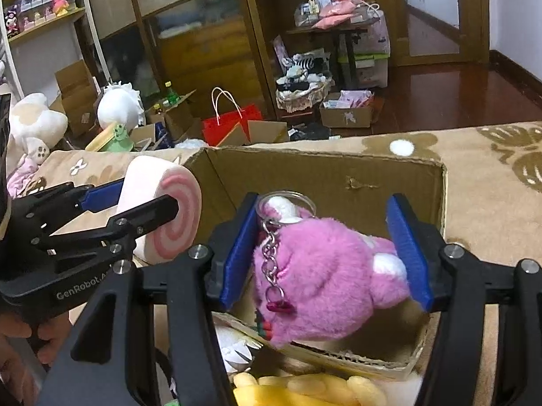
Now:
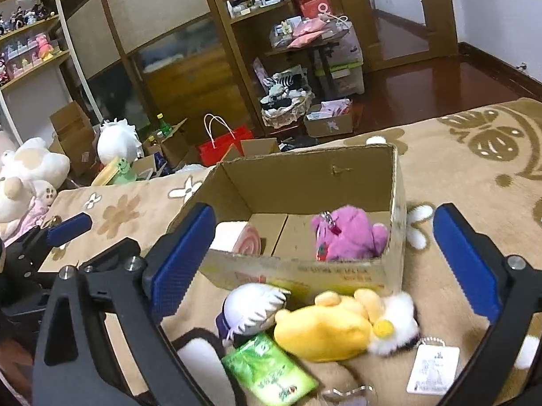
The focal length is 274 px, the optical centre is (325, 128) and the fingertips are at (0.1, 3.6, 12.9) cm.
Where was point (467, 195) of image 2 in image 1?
[509, 236]
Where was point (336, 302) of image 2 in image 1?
[320, 390]
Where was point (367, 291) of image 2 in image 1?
[365, 382]
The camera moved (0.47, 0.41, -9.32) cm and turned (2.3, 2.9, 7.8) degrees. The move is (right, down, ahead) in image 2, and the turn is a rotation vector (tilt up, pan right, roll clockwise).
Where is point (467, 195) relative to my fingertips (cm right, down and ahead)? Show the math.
Same point in image 1: (509, 236)
Lens distortion: too large to triangulate
Estimated depth ≈ 31.4 cm
Right of the camera ≈ 18.5 cm
Down from the camera ≈ 8.8 cm
Offset = (right, down, depth) - fingertips = (18.5, 8.8, 31.4) - (0.1, 3.6, 12.9) = (18.4, 5.2, 18.5) cm
Is that point where the fingertips would close? no
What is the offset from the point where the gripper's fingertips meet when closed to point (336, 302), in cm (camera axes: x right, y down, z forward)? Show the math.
Same point in image 1: (320, 390)
Lens distortion: too large to triangulate
Estimated depth ≈ 18.2 cm
Right of the camera ≈ 0.9 cm
Down from the camera ≈ 13.6 cm
Offset = (right, down, depth) - fingertips = (0.9, 13.6, 18.2) - (0.1, 3.6, 12.9) = (0.8, 10.0, 5.3) cm
Is that point where the fingertips would close? no
